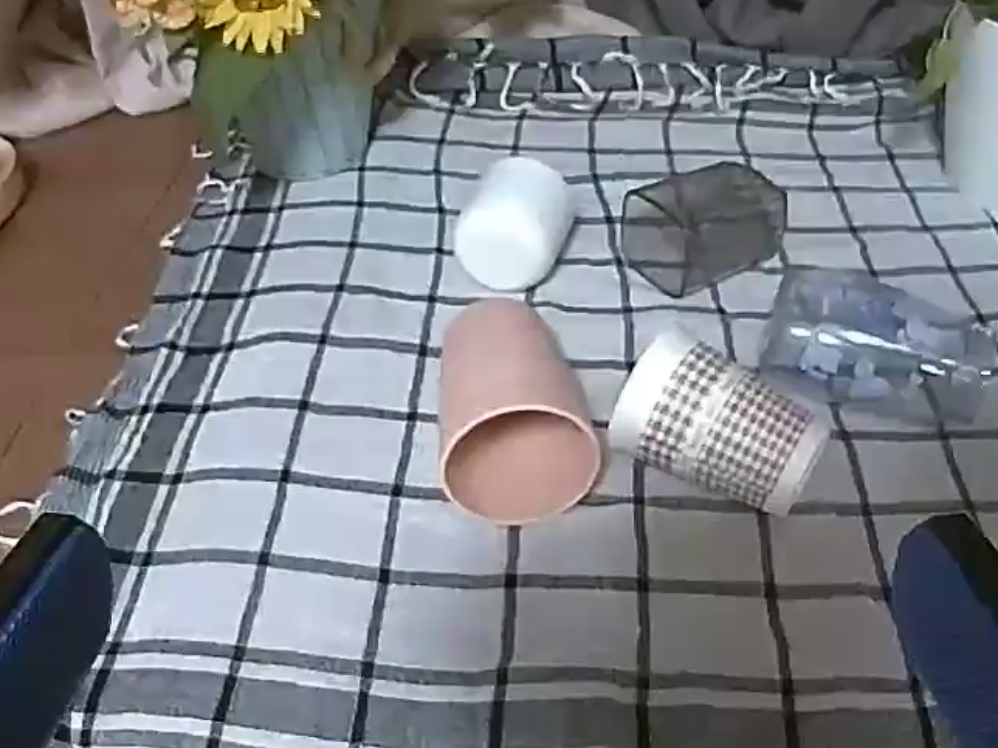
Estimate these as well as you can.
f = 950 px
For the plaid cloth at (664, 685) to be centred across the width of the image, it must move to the left.
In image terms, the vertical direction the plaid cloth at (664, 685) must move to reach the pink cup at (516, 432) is up.
